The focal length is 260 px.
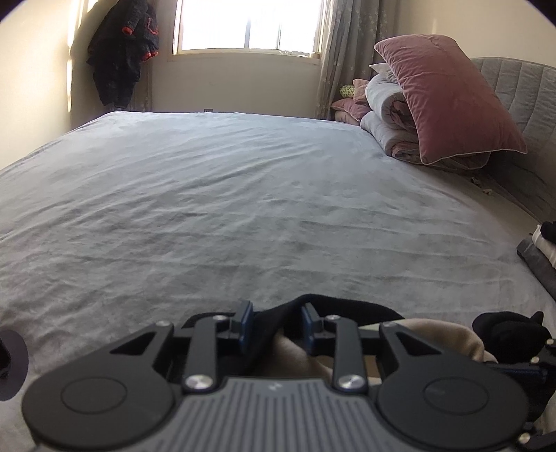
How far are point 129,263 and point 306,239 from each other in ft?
0.77

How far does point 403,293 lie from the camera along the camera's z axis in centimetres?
28.2

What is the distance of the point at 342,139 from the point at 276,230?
2.479ft

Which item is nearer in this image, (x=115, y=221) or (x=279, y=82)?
(x=115, y=221)

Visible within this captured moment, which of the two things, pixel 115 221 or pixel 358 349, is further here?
pixel 115 221

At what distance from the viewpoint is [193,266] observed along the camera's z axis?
0.939 ft

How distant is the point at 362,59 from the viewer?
1791 mm

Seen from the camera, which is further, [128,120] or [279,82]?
[279,82]

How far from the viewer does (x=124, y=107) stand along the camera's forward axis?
1748 mm

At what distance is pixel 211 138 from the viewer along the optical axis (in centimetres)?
77.4

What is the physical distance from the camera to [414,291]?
288mm

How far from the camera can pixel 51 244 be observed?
0.916 feet

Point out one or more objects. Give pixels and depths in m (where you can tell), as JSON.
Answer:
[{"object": "grey bed", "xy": [242, 195], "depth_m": 0.448}, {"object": "grey headboard", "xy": [521, 115]}, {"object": "pink pillow", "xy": [448, 93], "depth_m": 0.586}]

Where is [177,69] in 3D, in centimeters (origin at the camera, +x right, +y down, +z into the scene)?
(-92.8, -165.6, 191.3)

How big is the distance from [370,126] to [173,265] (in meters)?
1.12

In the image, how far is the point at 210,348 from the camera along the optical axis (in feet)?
0.25

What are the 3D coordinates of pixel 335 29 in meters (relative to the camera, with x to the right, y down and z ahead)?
(0.507, -1.835, 1.596)

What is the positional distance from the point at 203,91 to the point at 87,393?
2592 mm
